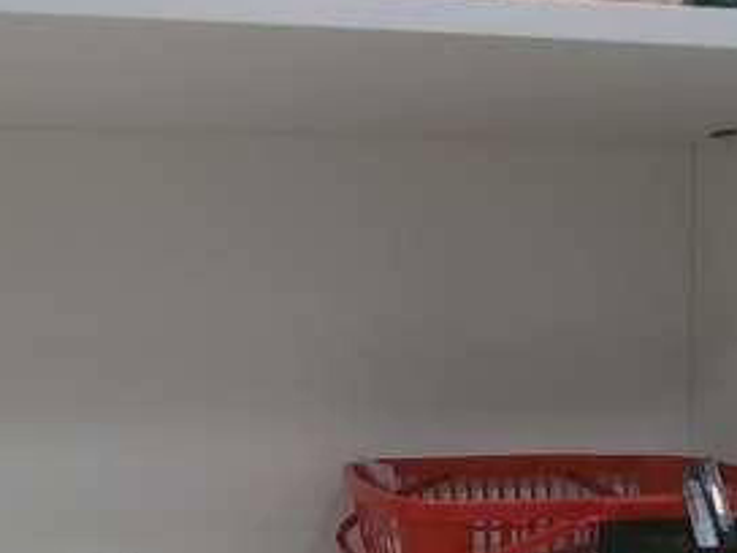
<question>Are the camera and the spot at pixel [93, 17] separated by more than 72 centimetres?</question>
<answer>nope</answer>
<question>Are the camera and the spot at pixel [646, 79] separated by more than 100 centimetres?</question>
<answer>nope</answer>
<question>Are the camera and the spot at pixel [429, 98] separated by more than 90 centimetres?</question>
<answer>nope</answer>
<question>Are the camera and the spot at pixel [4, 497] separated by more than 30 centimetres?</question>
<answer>yep</answer>
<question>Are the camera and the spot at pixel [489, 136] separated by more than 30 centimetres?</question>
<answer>yep</answer>
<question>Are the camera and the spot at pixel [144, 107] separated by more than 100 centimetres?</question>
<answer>nope</answer>
